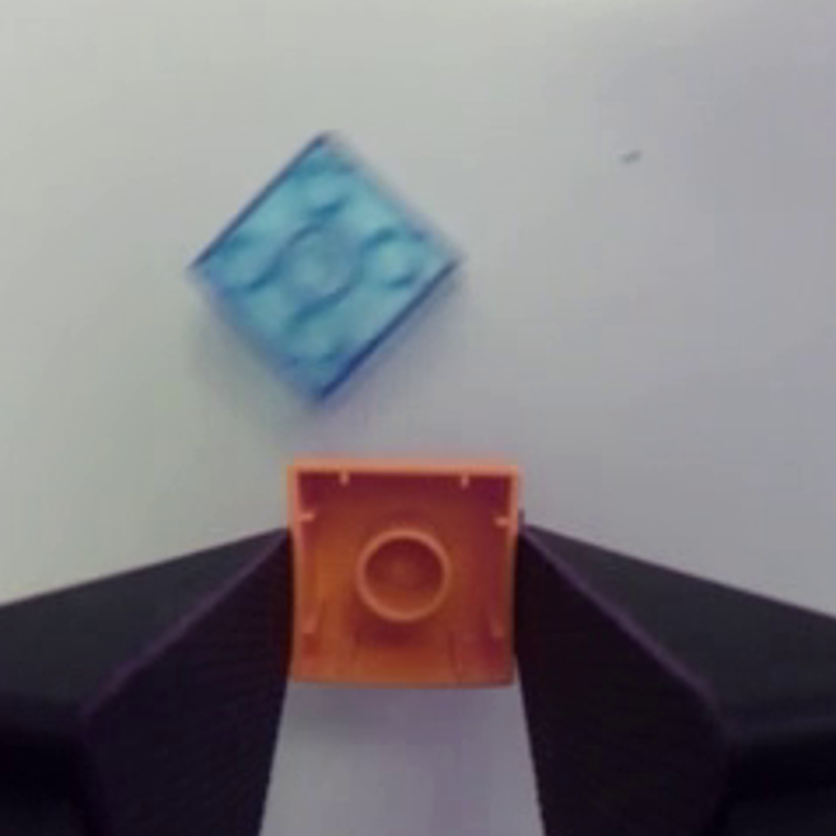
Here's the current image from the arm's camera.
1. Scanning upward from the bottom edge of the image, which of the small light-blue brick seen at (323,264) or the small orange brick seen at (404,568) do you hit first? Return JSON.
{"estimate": "the small orange brick"}
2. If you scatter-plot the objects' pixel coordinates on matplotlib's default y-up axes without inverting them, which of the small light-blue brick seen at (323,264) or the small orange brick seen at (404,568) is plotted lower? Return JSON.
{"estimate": "the small light-blue brick"}
